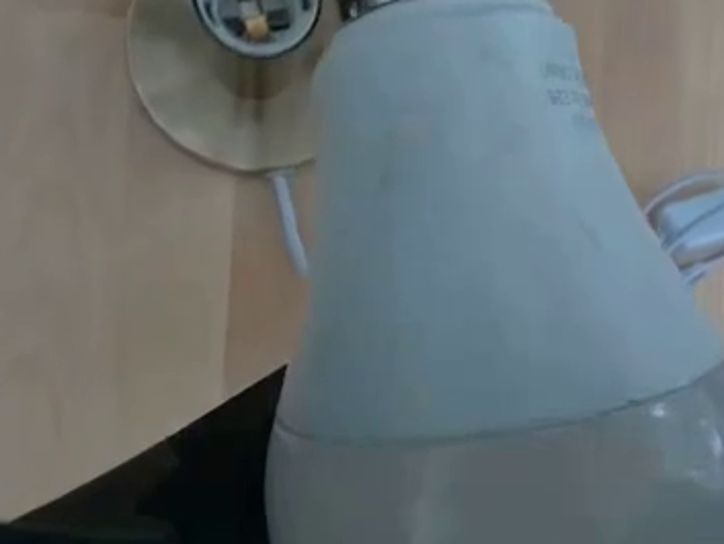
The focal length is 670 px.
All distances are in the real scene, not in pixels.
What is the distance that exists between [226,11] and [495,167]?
17.9 centimetres

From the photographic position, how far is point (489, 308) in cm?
6.7

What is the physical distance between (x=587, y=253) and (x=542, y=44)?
2.5 centimetres

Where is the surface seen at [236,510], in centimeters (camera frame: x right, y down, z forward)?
(-1.3, 2.5, 7.2)

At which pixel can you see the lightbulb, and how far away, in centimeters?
[497,282], 6.7 centimeters

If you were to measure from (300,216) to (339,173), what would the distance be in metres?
0.218

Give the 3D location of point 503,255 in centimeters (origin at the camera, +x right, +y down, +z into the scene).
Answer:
(1.5, -0.2, 6.8)

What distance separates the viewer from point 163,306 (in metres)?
0.286

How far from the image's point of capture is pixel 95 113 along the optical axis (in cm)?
28.0

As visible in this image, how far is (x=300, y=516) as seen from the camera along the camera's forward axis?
2.89 inches

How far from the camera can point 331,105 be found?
0.264 ft

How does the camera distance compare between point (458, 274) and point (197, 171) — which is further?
point (197, 171)

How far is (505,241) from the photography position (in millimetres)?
68

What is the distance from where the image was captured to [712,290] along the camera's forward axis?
33.4cm

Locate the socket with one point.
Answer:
(230, 58)

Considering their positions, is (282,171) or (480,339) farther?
(282,171)

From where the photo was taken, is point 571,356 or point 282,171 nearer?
point 571,356

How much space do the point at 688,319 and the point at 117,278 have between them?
25.1cm

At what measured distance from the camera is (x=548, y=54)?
75mm
